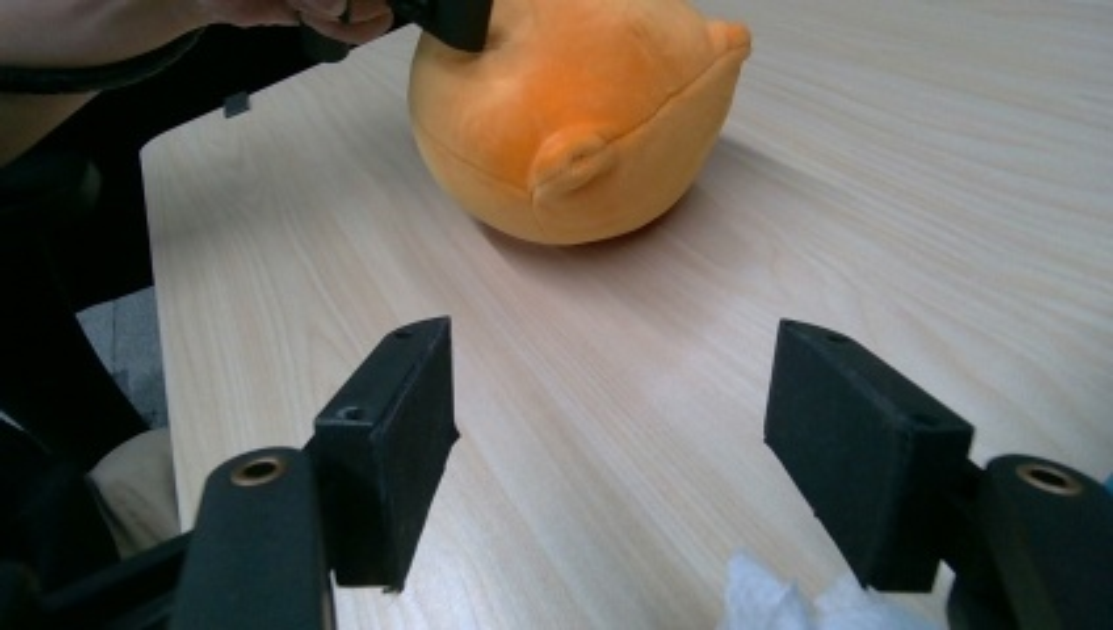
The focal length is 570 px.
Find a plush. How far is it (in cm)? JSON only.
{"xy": [565, 119], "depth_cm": 20.4}
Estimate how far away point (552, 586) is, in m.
0.17
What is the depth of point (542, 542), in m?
0.17
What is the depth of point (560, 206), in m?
0.21
